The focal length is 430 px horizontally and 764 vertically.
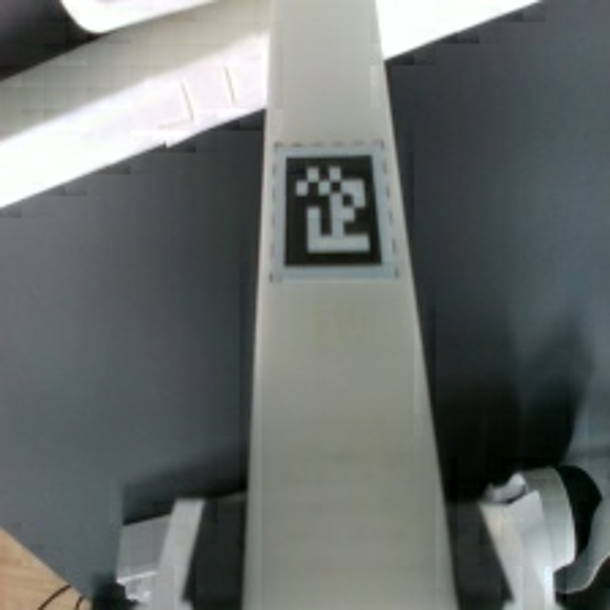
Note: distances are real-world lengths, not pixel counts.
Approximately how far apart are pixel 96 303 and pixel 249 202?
121 mm

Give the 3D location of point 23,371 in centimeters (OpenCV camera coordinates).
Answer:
(-22.0, 3.1, 33.1)

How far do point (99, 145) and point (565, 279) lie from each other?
0.315 meters

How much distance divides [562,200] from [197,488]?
0.352 meters

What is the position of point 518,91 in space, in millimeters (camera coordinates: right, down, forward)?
(118, -67, 244)

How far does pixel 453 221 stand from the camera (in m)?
0.288

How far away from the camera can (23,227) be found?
265mm

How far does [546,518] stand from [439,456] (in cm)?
10.1

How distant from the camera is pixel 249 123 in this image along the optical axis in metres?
0.242

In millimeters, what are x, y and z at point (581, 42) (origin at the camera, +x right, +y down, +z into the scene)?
(146, -78, 232)

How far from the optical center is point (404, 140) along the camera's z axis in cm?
25.6

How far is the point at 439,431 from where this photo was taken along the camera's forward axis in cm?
41.6

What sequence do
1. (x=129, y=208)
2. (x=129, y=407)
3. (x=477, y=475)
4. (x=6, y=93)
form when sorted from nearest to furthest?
(x=6, y=93) < (x=129, y=208) < (x=129, y=407) < (x=477, y=475)

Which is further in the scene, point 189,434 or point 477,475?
point 477,475

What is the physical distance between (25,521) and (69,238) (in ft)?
0.891

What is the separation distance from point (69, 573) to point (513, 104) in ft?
1.787

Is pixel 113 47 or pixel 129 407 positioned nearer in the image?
pixel 113 47

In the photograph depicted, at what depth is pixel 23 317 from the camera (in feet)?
0.993

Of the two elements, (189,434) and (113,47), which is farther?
(189,434)

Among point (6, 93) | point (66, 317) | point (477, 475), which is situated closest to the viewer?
point (6, 93)

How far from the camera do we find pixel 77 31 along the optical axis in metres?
0.210

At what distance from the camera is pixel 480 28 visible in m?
0.226

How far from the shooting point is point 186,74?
0.192m
